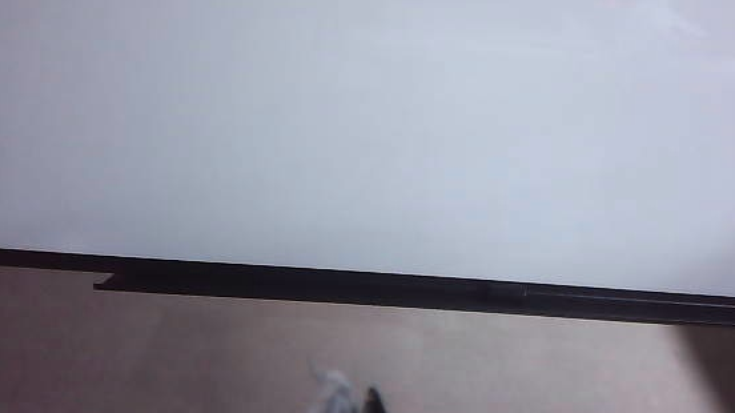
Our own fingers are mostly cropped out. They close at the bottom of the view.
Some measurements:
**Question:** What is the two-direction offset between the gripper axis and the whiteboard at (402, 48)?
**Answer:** left 0.1 inches, then down 2.1 inches

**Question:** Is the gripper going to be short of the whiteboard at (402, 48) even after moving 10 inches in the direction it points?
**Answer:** yes

